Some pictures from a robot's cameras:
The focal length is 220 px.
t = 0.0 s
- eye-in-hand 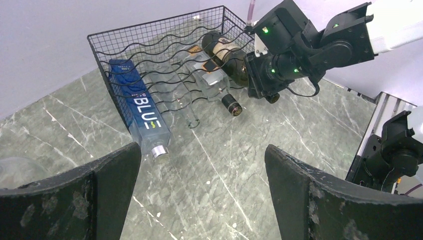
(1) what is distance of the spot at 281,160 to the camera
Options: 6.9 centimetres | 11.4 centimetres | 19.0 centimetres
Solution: 11.4 centimetres
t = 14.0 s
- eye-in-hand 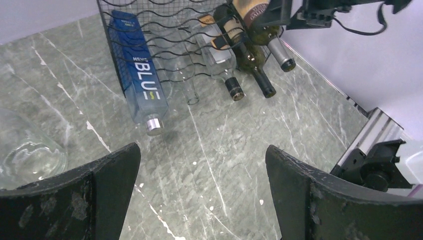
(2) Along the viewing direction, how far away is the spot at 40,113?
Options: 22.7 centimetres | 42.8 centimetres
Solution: 42.8 centimetres
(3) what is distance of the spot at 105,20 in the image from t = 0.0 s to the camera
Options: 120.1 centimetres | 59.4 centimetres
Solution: 59.4 centimetres
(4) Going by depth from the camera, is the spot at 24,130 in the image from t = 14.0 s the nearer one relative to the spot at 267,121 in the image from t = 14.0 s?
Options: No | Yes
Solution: Yes
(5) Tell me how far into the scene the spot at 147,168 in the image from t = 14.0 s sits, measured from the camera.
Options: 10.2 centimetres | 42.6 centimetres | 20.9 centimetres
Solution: 42.6 centimetres
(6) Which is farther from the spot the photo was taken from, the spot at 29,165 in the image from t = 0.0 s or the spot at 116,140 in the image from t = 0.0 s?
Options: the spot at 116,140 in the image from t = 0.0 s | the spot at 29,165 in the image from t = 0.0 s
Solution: the spot at 116,140 in the image from t = 0.0 s
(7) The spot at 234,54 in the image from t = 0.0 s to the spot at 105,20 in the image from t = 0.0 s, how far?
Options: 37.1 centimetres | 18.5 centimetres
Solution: 37.1 centimetres
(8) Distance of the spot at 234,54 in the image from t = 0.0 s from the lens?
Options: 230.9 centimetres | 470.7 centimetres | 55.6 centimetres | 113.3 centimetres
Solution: 55.6 centimetres
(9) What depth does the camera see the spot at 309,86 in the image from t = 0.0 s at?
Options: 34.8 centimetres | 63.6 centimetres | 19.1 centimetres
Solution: 63.6 centimetres
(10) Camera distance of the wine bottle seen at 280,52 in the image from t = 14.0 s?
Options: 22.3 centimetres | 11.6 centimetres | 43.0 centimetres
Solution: 43.0 centimetres
